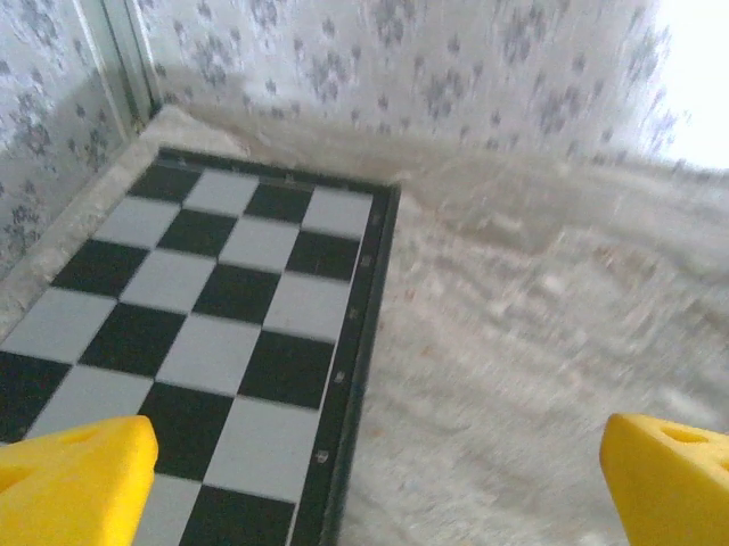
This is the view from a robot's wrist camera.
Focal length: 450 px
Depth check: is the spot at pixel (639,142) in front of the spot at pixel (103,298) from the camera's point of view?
no
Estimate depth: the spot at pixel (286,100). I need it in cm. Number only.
46.3
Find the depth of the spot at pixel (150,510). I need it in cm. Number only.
17.6
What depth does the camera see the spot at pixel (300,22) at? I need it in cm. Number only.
40.7
